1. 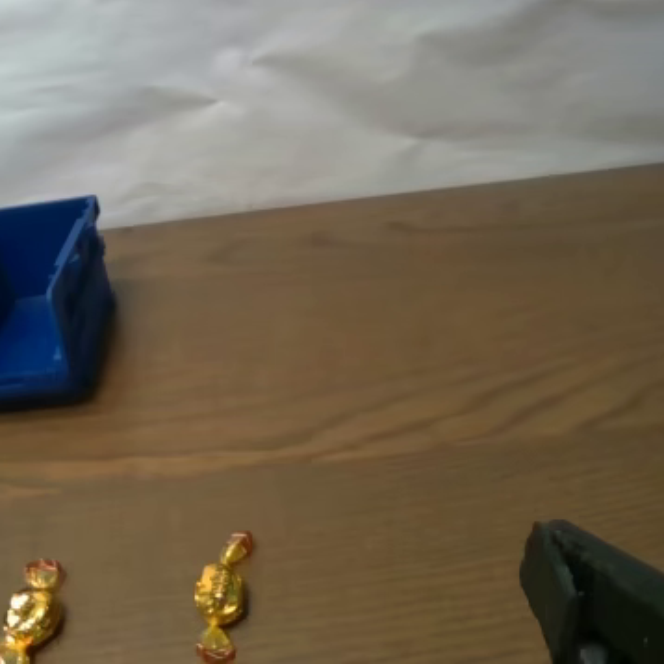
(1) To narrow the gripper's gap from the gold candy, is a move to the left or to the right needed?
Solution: left
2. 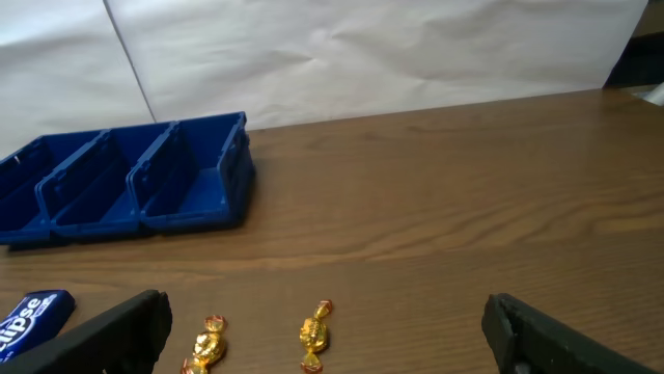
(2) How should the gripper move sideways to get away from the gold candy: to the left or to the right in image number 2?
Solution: right
